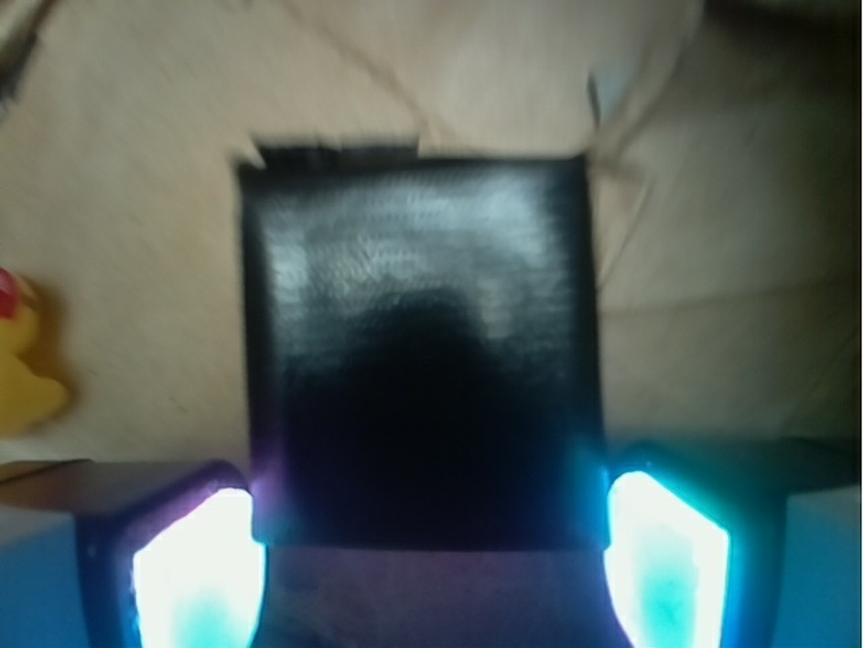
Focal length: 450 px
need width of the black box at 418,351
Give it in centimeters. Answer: Approximately 6.1 centimeters.
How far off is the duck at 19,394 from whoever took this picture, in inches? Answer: Somewhere near 3.0 inches.
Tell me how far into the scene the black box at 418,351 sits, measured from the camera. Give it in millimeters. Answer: Maybe 76 millimeters.
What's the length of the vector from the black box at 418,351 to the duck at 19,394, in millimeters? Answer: I'd say 73 millimeters.
